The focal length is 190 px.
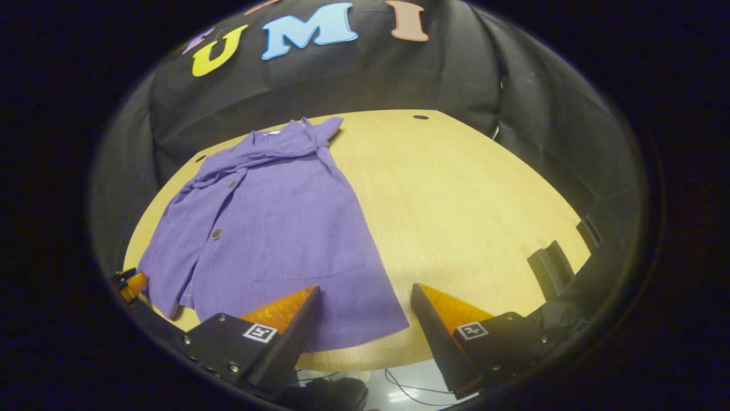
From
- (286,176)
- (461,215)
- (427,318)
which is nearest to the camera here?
(427,318)

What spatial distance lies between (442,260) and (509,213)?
130 millimetres

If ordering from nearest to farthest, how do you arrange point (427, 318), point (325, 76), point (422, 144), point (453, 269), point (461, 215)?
point (427, 318) < point (453, 269) < point (461, 215) < point (422, 144) < point (325, 76)

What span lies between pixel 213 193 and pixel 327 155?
221 mm

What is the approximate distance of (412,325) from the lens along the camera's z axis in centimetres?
11.3

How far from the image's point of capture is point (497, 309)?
10.8 cm

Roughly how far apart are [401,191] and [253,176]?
0.242m

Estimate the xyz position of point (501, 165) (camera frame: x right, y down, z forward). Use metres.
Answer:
(0.258, -0.096, 0.270)

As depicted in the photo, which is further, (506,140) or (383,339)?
(506,140)

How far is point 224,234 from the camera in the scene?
174 mm

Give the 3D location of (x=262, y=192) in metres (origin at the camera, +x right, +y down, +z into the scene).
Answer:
(-0.147, -0.028, 0.229)

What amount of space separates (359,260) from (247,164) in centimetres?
28.0

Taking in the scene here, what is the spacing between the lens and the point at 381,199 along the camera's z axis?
22.1 centimetres

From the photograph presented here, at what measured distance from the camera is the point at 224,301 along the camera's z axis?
0.379 feet

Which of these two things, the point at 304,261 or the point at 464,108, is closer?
the point at 304,261

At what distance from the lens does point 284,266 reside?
0.151 m

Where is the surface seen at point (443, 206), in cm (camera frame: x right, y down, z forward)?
(9.3, -0.4, 20.5)

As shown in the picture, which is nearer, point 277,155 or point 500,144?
point 277,155

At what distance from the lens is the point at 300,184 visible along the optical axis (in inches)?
9.38

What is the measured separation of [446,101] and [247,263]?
31.23 inches

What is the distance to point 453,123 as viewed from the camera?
44.8cm

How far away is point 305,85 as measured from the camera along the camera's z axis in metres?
0.467

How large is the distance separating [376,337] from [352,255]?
8.6 cm
